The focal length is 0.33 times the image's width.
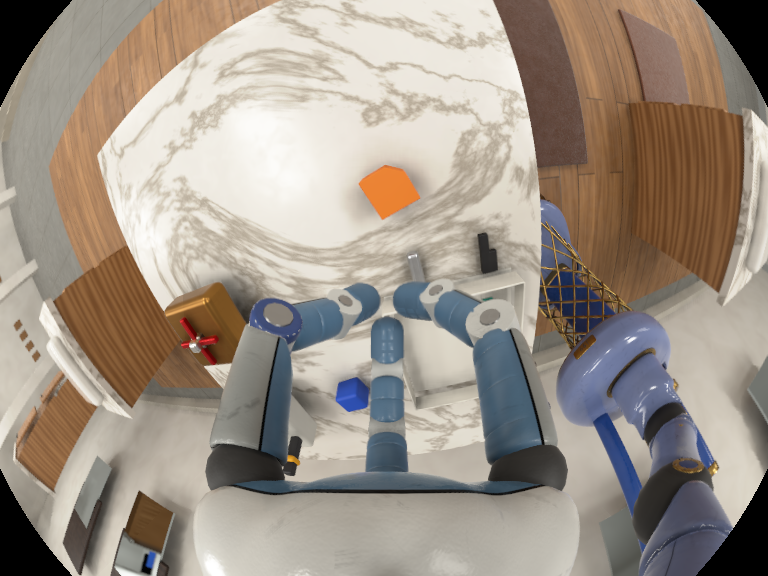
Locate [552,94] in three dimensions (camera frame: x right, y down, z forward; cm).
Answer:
(76.5, -87.9, 74.3)

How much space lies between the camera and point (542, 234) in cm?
86.9

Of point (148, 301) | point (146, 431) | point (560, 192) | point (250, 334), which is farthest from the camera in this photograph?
point (146, 431)

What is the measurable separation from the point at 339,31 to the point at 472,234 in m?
0.292

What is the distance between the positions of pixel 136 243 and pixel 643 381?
0.995 m

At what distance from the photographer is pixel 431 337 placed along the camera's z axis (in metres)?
0.377

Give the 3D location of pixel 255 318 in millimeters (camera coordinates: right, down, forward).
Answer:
(-40, 9, 72)

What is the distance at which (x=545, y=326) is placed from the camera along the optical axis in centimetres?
144.0

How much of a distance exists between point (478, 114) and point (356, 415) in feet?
1.857

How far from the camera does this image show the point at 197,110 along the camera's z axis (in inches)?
8.19

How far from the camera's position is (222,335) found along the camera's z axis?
292mm

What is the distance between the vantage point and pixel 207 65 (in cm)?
17.7

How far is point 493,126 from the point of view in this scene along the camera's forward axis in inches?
9.04

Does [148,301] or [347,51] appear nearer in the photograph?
[347,51]

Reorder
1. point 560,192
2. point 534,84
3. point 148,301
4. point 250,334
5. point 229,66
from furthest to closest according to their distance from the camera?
point 148,301
point 560,192
point 534,84
point 229,66
point 250,334

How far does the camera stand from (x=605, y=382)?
0.370 m

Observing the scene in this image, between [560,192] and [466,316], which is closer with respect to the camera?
[466,316]

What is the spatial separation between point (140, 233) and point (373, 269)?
1.349ft

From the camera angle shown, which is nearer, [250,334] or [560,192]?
[250,334]

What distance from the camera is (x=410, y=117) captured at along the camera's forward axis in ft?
0.756

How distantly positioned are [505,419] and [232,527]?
0.059 meters

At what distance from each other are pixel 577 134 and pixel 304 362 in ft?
4.714

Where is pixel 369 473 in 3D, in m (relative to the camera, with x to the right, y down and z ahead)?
(-0.002, 0.028, 0.031)
